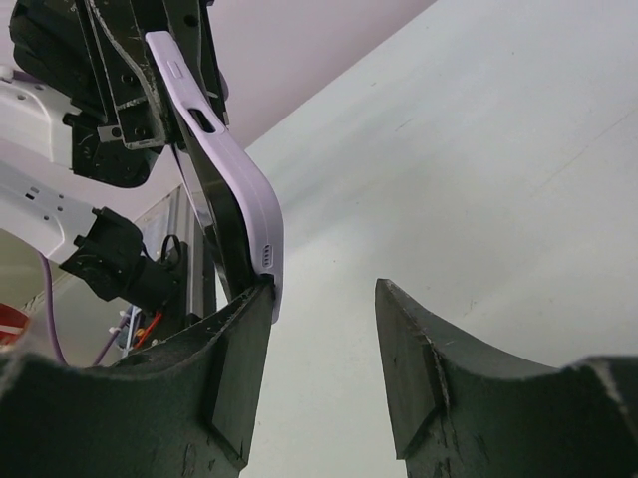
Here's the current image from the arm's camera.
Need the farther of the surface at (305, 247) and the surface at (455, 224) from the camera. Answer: The surface at (305, 247)
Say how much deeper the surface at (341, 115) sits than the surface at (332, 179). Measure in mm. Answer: Approx. 86mm
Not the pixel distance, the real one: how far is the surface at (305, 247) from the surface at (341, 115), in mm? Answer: Approx. 243mm
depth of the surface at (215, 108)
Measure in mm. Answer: Approx. 237mm
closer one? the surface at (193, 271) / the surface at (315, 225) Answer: The surface at (315, 225)
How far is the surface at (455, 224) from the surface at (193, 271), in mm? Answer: Approx. 370mm
